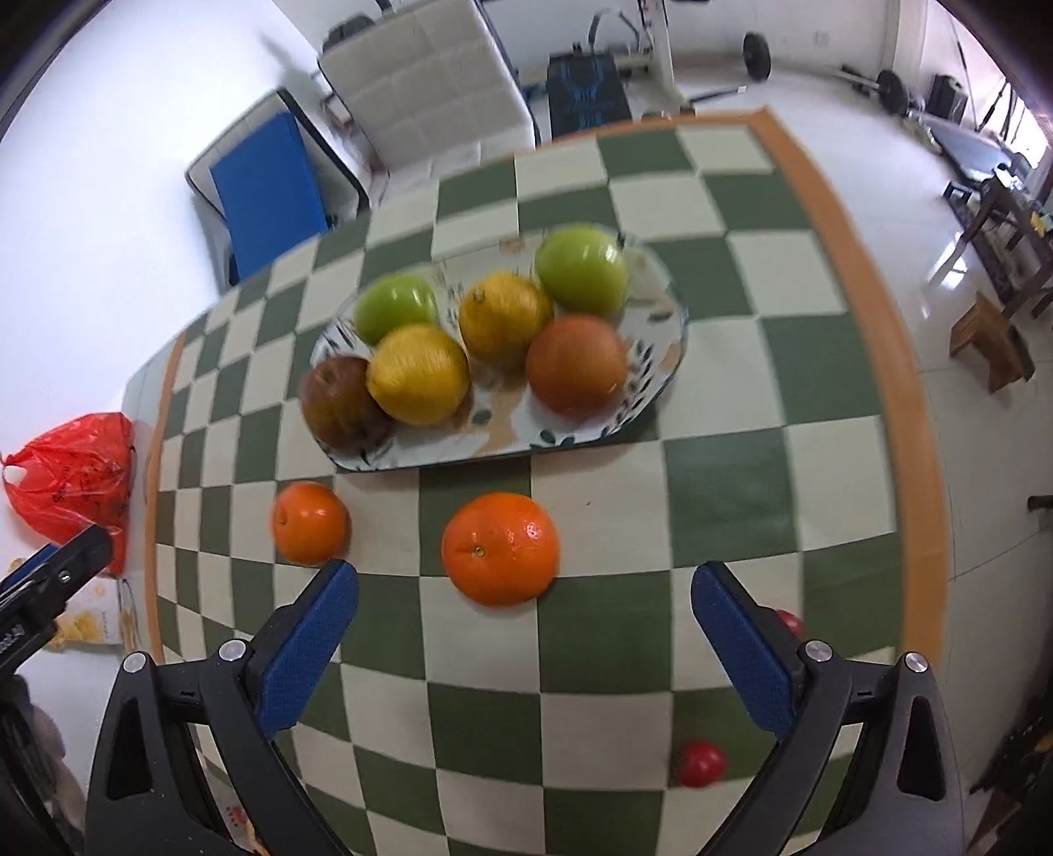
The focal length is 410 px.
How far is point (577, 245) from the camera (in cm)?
21.2
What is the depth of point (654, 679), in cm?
20.0
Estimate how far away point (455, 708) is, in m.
0.228
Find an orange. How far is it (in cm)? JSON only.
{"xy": [499, 548], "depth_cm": 19.6}
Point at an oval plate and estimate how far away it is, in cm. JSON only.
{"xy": [658, 368], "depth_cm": 21.8}
